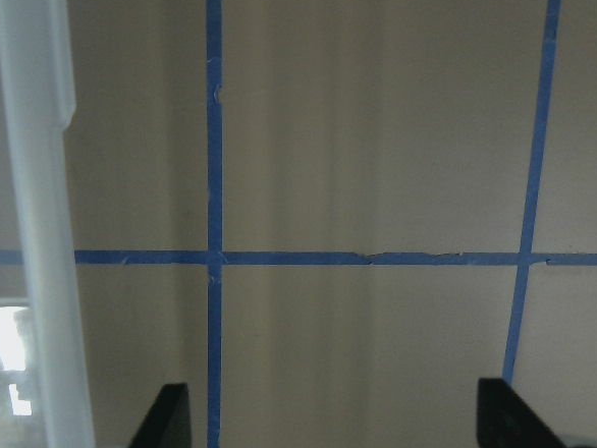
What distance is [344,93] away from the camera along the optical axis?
1.057 ft

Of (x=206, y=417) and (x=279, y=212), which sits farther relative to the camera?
(x=206, y=417)

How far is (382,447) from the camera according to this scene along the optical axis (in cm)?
39.2

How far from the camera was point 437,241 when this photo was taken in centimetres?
35.5

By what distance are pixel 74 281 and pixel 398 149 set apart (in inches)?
9.68

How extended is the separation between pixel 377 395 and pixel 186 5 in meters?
0.317

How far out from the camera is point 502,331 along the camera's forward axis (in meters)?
0.380

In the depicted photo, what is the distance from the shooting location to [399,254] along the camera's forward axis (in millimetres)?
354

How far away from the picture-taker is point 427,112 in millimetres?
332

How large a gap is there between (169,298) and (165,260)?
29 millimetres

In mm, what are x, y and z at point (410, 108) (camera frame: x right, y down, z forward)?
(78, -80, 330)

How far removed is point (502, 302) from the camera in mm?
373

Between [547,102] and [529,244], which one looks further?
[529,244]

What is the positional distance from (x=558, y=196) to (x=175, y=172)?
282 mm

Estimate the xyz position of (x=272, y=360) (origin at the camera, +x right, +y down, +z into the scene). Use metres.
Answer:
(-0.020, 0.105, 0.363)

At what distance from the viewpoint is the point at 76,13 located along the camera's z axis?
292 millimetres

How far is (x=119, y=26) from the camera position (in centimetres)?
29.7

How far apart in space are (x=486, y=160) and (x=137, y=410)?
1.051ft

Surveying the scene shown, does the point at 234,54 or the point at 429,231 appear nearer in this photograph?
the point at 234,54

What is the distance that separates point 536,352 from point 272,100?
29.2 cm

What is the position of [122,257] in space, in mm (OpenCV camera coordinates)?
(-123, 23, 331)
